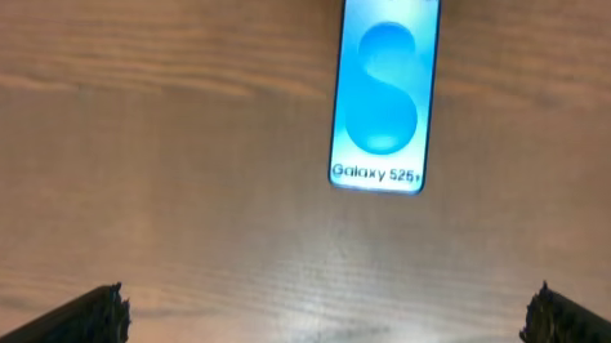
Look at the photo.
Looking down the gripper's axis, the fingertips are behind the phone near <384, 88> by 0.245 meters.
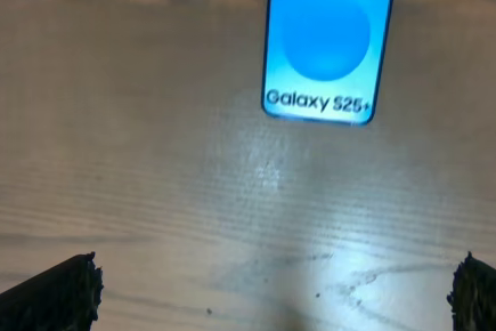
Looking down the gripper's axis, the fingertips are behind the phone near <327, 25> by 0.166 meters.
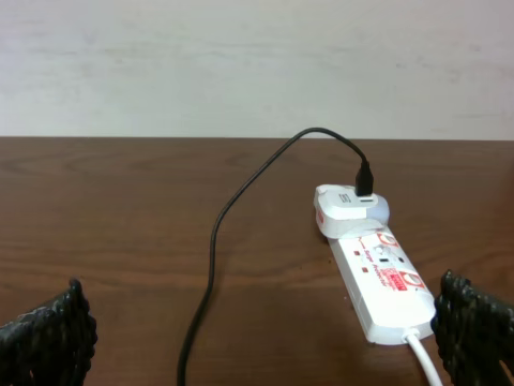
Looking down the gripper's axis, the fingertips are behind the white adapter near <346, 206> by 0.236 meters.
